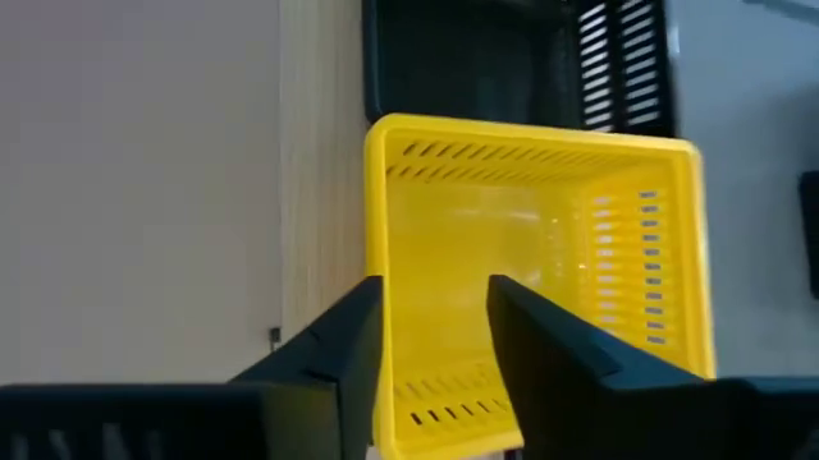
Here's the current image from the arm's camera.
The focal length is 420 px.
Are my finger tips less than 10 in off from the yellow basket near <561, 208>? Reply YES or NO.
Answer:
YES
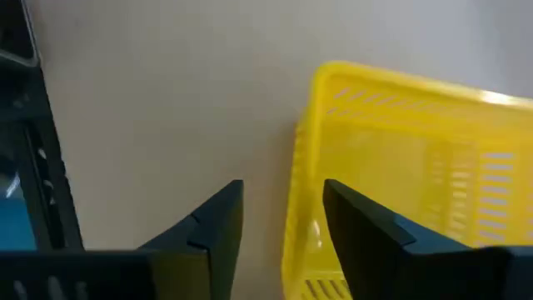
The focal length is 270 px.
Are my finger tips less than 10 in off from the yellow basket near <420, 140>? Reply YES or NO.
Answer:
YES
